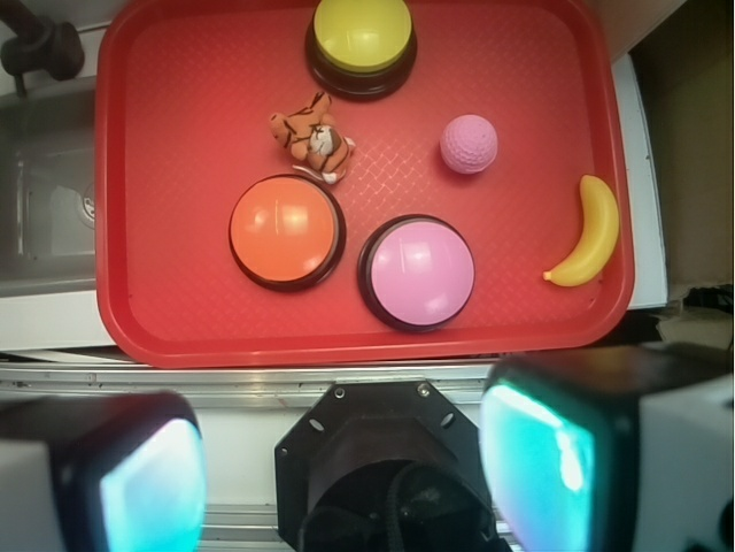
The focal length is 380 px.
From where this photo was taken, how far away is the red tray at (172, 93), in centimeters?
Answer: 29.6cm
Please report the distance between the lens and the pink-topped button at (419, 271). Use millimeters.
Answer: 261mm
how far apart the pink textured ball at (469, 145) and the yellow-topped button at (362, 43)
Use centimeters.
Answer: 10.7cm
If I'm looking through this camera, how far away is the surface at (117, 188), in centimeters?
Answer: 28.7cm
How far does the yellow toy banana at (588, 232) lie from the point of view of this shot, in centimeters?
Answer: 28.4cm
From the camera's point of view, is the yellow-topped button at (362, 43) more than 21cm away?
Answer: Yep
